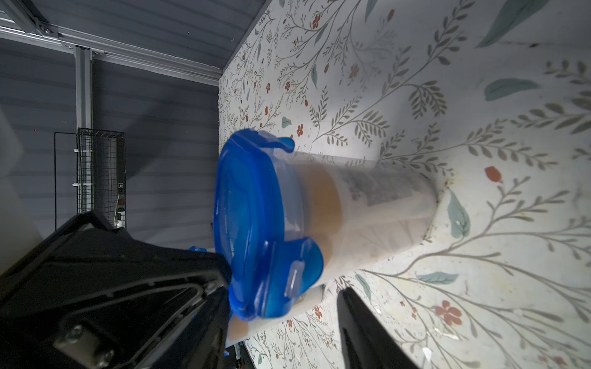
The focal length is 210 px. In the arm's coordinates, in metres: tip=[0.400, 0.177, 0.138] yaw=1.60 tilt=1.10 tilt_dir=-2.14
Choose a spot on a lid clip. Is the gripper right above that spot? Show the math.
Lid clip: at (300, 265)
Spot straight below the gripper: (431, 256)
Error right in the image ≈ 0.013 m, after correcting for the viewing angle (in raw pixels, the point is left of the landing spot)
Error up in the image ≈ 0.018 m, after correcting for the viewing angle (in raw pixels, the point is below the landing spot)
Image right, in the arm's axes = (cos(yaw), sin(yaw)) = (cos(1.60), sin(1.60)) = (-0.029, 1.000)
Image up, in the arm's axes = (-sin(yaw), cos(yaw)) = (-1.000, -0.029)
Move = error right × image right + error up × image up = 0.013 × (-0.029, 1.000) + 0.018 × (-1.000, -0.029) = (-0.018, 0.012) m
New position = tip + move = (0.400, 0.177) + (-0.018, 0.012) = (0.382, 0.189) m
Distance to move = √((-0.018)² + 0.012²) = 0.022 m
Lined up (within 0.02 m)? 0.022 ≥ 0.02, so no
